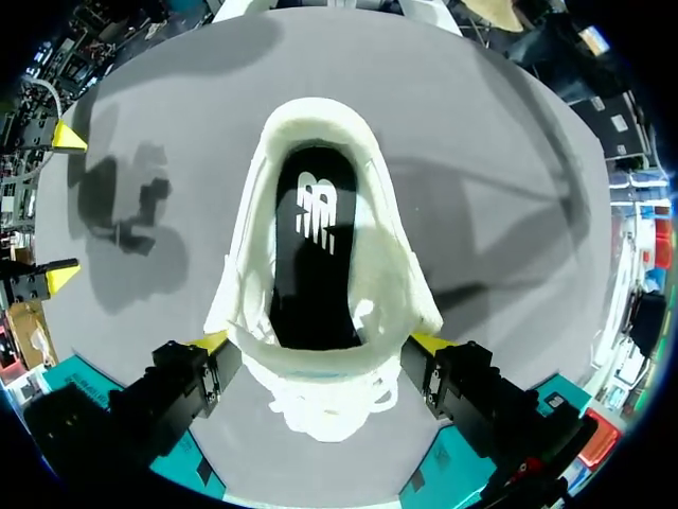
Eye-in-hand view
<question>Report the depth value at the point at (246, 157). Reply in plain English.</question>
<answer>The point at (246, 157) sits 19.4 centimeters from the camera.</answer>
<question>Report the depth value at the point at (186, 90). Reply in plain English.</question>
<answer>The point at (186, 90) sits 17.9 centimeters from the camera.</answer>
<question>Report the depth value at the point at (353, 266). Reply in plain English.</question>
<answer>The point at (353, 266) sits 16.5 centimeters from the camera.</answer>
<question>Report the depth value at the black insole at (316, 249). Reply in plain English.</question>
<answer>The black insole at (316, 249) sits 16.6 centimeters from the camera.</answer>
